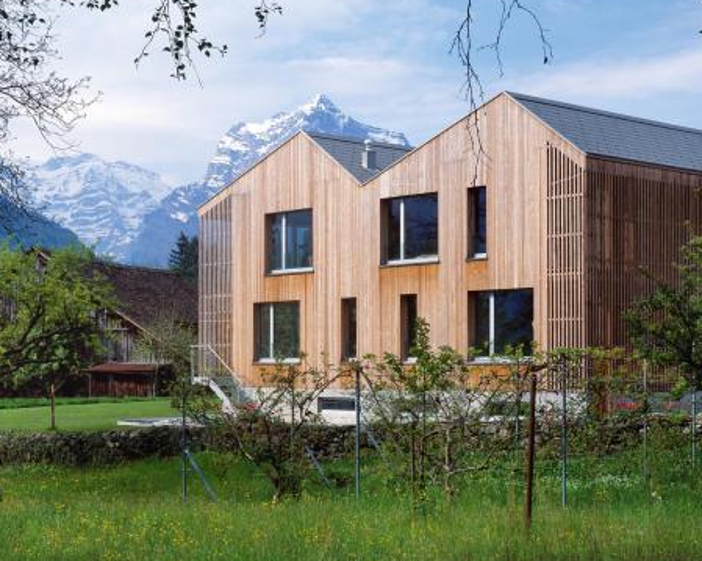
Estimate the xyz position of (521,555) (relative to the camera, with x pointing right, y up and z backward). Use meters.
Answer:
(1.44, -2.33, -10.29)

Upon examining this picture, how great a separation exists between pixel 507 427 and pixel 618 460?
173 cm

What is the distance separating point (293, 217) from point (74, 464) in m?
12.1

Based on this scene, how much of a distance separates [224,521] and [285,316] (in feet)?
65.2

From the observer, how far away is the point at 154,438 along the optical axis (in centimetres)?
2314

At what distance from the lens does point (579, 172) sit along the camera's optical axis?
25.9m

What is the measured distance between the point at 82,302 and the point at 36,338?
901 mm

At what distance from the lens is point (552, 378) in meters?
19.6

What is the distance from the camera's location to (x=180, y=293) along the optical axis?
2101 inches

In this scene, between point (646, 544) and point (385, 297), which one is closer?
point (646, 544)

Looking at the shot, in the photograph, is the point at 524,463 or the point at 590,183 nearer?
the point at 524,463

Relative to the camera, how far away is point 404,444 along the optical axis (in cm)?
1579

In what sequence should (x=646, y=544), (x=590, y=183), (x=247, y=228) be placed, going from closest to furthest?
(x=646, y=544)
(x=590, y=183)
(x=247, y=228)

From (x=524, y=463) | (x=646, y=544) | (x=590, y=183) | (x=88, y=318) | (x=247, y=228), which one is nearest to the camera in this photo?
(x=646, y=544)

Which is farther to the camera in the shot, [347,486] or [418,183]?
[418,183]

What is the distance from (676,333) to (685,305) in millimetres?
305

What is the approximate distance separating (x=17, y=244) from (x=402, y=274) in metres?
12.6

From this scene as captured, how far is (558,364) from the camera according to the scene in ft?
50.7

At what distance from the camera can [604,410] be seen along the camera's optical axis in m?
18.1

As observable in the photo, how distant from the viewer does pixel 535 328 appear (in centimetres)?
2679

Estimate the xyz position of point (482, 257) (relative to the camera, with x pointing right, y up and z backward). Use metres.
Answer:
(3.09, 0.56, -27.98)

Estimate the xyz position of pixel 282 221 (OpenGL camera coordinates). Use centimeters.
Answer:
(-195, 169, -3325)

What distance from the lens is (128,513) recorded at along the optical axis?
14.6 meters
